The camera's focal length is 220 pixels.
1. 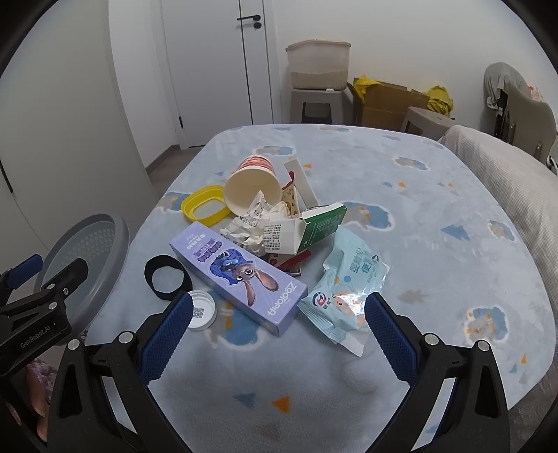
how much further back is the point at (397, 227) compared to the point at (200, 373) 107 millimeters
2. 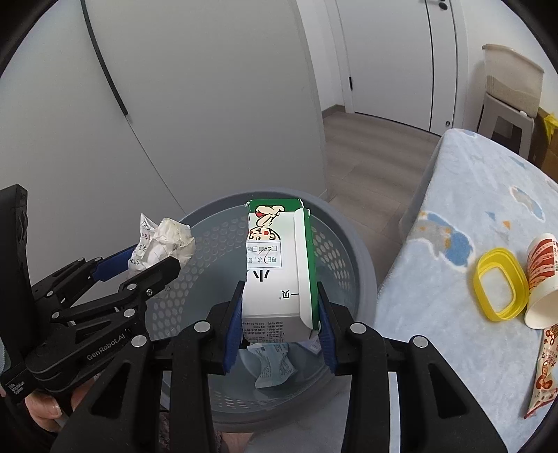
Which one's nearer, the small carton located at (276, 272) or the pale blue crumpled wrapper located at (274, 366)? the small carton
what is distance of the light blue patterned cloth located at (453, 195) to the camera 202 millimeters
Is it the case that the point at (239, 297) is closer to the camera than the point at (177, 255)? yep
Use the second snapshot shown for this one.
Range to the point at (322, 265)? 279 millimeters
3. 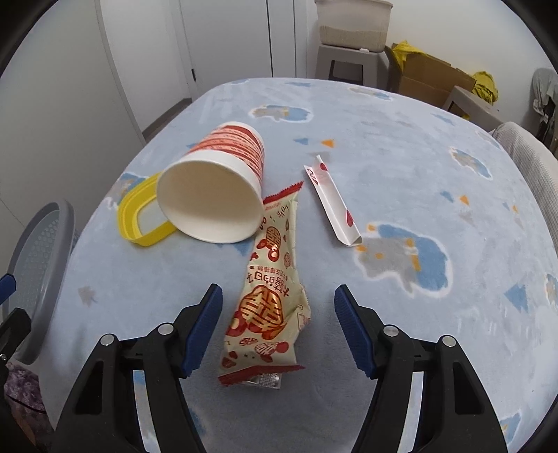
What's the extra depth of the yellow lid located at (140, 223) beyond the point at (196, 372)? 66 millimeters
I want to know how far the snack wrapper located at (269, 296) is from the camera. 115 millimeters
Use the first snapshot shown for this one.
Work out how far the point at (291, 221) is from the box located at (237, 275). 65 millimeters
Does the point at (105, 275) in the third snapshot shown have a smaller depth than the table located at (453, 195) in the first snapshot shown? yep
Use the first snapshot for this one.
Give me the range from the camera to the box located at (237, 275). 181 millimeters
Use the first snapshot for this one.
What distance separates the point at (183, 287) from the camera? 195 millimeters
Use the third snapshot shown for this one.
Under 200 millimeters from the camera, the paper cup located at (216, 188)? yep
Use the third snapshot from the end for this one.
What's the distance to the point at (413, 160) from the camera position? 390 millimeters
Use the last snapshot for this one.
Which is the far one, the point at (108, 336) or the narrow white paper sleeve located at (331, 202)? the narrow white paper sleeve located at (331, 202)
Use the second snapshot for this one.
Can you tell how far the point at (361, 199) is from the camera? 859 millimeters
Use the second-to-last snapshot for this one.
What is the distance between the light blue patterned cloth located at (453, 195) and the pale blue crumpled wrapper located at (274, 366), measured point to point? 360 millimeters
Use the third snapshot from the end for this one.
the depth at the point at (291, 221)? 177 millimeters
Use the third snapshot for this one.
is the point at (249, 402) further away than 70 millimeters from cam yep
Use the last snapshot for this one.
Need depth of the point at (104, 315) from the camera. 121 millimeters
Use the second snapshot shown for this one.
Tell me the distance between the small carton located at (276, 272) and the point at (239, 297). 23 millimeters
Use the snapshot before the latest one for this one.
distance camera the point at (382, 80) 1053 millimeters
